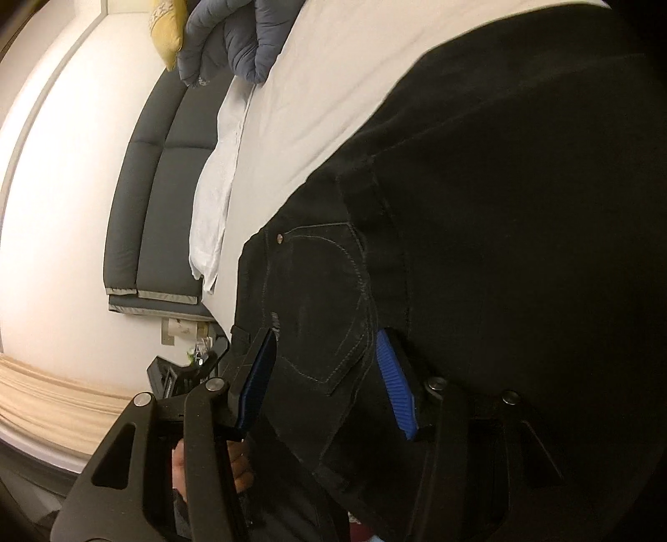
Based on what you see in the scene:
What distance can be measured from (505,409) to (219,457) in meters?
0.082

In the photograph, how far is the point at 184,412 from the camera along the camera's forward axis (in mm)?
62

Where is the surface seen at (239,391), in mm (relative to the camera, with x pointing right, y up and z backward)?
(-28, -34, -74)

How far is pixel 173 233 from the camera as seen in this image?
1371 mm

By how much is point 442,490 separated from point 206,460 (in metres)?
0.054

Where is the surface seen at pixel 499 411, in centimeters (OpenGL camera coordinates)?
(5.3, -4.0, -6.0)

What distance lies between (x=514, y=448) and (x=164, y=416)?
0.101m

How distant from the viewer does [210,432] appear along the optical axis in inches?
2.15

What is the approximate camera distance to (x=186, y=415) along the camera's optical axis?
0.193 ft

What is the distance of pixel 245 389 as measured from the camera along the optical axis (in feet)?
0.248

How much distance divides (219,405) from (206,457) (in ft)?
0.077

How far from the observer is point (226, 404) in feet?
0.232

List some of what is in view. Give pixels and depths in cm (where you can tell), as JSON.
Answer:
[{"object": "dark padded headboard", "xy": [154, 200], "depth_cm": 129.0}, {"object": "pants", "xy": [479, 217]}]

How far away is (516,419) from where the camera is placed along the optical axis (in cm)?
5.5

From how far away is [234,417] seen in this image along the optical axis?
6.5 centimetres
